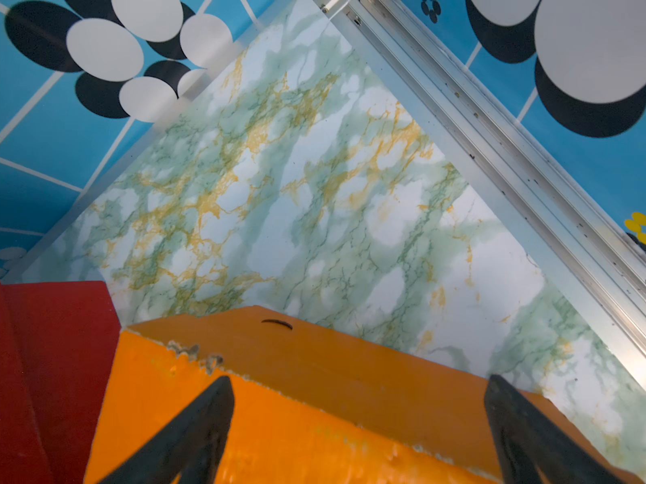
What depth would a depth sensor at the camera report for point (556, 18), in centimeters? Leave out the unit. -> 15.6
What depth would a depth sensor at the camera report for point (573, 285), in centimeters? Leave out the unit. -> 18.0
What depth would a depth sensor at the camera report for point (218, 59), in centimeters? Leave out the unit. -> 30.8
What depth would a depth sensor at the camera report for point (199, 254), in centimeters? Leave out the unit. -> 28.1
What depth would a depth sensor at the camera report for point (114, 207), in centimeters? Leave out the unit. -> 32.2
What depth would a depth sensor at the camera report for point (223, 97), in centimeters? Leave out the unit. -> 29.3
